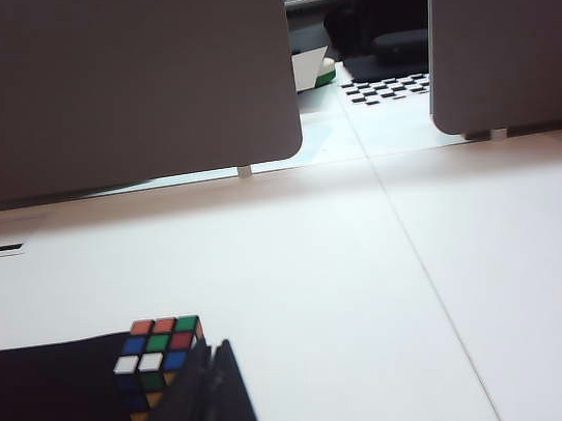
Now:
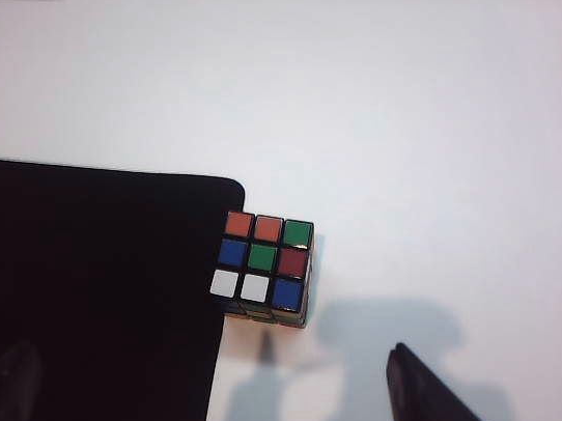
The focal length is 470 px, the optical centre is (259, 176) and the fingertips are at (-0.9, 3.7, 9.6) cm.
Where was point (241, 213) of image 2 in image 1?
[143, 321]
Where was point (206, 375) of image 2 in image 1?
out of view
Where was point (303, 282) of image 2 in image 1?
[189, 350]
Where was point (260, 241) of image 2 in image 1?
[157, 333]
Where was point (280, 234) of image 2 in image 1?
[173, 326]
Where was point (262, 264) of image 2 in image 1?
[157, 346]
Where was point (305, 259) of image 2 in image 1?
[191, 337]
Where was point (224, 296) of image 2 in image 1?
[126, 373]
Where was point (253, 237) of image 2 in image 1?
[152, 332]
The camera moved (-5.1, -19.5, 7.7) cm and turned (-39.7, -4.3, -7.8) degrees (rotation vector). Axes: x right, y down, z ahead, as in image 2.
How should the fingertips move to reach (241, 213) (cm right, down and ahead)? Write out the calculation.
Match in image 1: (143, 321)
Lens distortion: small
Without the rotation = (143, 321) rotated by (39.7, 4.3, 7.8) degrees = (181, -34)
Shift in y = -34 - 213 = -247 px
Pixels from centre = -34 - 176 = -210 px
Depth = (focal length * move down - pixels from centre * move ahead) / shift = (470 * (-19.5) - (-210) * 7.7) / (-247) = (-9165 - (-1617)) / (-247) = -7548 / (-247) = 30.6 cm
Right of the camera = (x - centre x) * depth / focal length = (241 - 259) * 30.6 / 470 = -1.2 cm
Down from the camera = (y - centre y) * depth / focal length = (213 - 176) * 30.6 / 470 = 2.4 cm
Offset = (right, down, depth) - fingertips = (-1.2, 2.4, 30.6) - (-0.9, 3.7, 9.6) = (-0.3, -1.3, 21.0) cm
Would closing now pinch that exact spot? no
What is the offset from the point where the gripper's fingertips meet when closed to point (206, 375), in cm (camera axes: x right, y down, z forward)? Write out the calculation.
Match in image 1: out of view, so can't triangulate
Depth by eye ≈ 31.3 cm
Right of the camera = (x - centre x) * depth / focal length = (206 - 259) * 31.3 / 470 = -3.5 cm
Down from the camera = (y - centre y) * depth / focal length = (375 - 176) * 31.3 / 470 = 13.3 cm
Offset = (right, down, depth) - fingertips = (-3.5, 13.3, 31.3) - (-0.9, 3.7, 9.6) = (-2.6, 9.6, 21.7) cm
Would closing now pinch that exact spot? no
